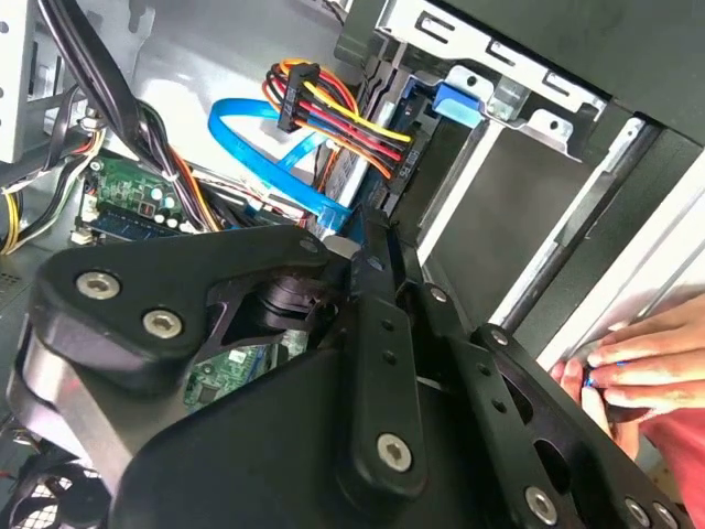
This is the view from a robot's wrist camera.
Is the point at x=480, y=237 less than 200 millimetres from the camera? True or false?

false

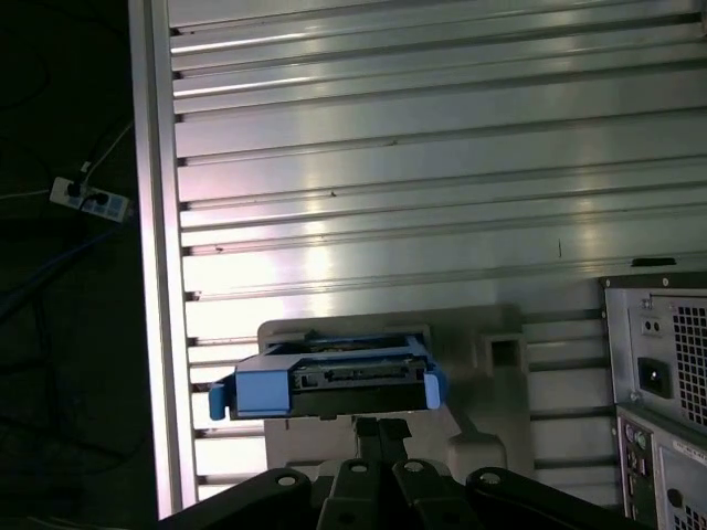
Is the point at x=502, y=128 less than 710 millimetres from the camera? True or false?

true

